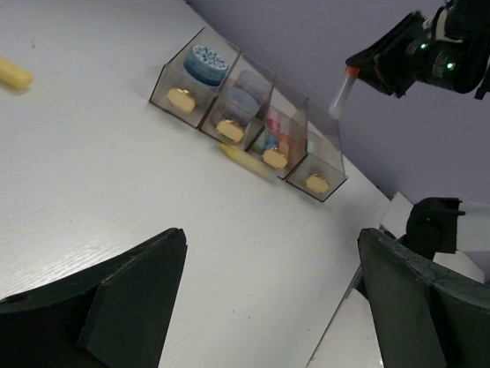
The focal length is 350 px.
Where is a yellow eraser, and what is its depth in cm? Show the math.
Location: (14, 76)
Opposite edges: (6, 85), (18, 66)
Size in pixels = sqrt((18 - 6)^2 + (85 - 66)^2) = 22 px
Real size ≈ 2.3 cm
Distance = focal length * real size / size in pixels = 350 * 2.3 / 22 = 36.6 cm
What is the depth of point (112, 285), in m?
0.09
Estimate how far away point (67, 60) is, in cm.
44.5
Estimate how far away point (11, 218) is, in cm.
28.2
